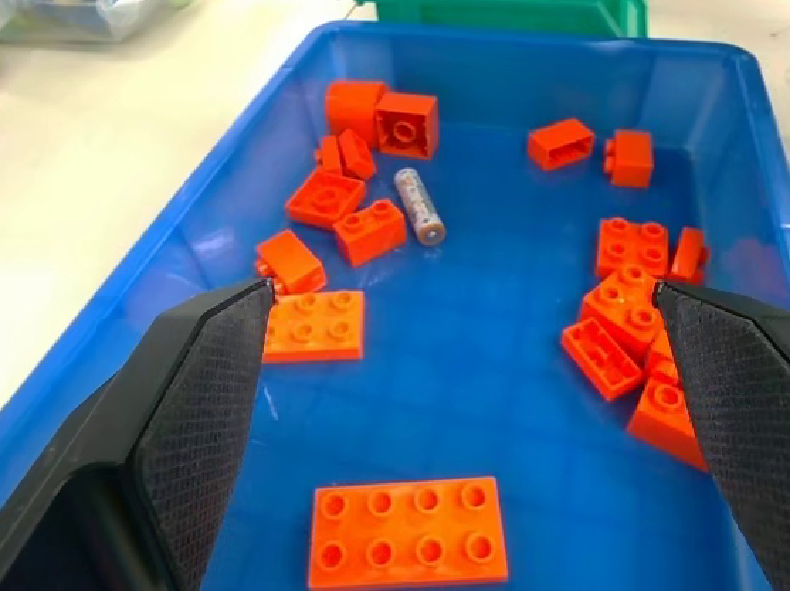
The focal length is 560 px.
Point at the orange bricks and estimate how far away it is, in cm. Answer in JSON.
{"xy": [407, 530], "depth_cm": 17.6}
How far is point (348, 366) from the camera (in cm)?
23.2
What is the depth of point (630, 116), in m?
0.307
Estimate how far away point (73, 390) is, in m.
0.178
